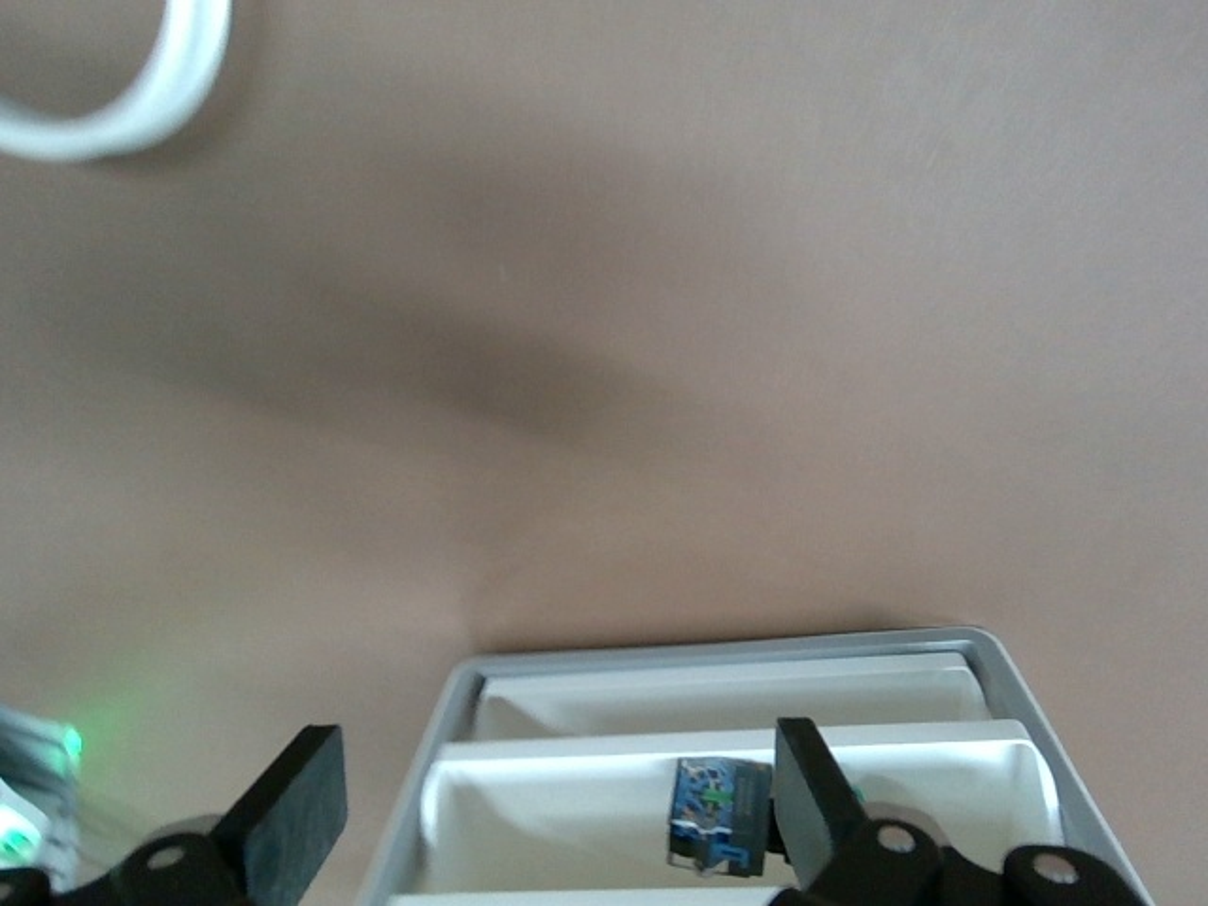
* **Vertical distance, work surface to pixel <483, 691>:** 2 centimetres
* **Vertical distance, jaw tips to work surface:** 19 centimetres
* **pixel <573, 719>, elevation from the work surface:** 3 centimetres
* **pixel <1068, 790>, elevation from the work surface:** 10 centimetres
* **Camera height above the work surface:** 30 centimetres
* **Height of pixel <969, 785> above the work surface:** 9 centimetres
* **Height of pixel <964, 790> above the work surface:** 9 centimetres
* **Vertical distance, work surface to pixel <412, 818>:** 11 centimetres
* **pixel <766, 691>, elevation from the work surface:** 3 centimetres
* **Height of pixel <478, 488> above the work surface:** 0 centimetres
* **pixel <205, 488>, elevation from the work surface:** 0 centimetres
